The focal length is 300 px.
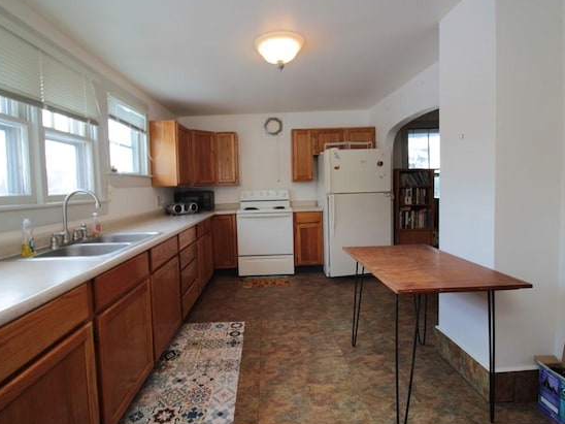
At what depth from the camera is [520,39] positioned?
63.0 inches

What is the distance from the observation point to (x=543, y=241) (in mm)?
1670

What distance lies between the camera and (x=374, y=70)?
295cm

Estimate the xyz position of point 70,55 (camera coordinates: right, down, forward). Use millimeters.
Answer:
(-1516, -1121, 2027)

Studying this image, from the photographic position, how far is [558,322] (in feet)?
5.57

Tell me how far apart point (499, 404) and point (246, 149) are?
3.86 m

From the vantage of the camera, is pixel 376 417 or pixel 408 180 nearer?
pixel 376 417

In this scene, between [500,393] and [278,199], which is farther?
[278,199]

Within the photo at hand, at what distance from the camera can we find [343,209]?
378 centimetres

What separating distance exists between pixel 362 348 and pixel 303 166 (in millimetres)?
2730

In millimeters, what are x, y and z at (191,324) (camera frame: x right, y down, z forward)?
(-830, 1017, 2641)

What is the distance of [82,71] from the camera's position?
2172mm

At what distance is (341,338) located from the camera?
2.39 metres

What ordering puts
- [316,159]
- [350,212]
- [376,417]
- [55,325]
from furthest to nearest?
[316,159]
[350,212]
[376,417]
[55,325]

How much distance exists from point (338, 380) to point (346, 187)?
2.36 metres

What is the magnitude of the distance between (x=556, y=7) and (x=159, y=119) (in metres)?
3.65

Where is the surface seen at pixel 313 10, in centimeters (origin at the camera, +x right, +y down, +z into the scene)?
(19, -126, 185)

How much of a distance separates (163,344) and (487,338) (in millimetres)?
2009

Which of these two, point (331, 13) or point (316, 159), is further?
point (316, 159)

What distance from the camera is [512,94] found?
1611 millimetres

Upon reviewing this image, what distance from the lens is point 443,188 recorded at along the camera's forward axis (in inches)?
82.2

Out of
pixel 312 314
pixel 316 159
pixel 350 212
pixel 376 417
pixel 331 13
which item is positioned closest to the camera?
pixel 376 417

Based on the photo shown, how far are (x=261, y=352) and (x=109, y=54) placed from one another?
2605 mm
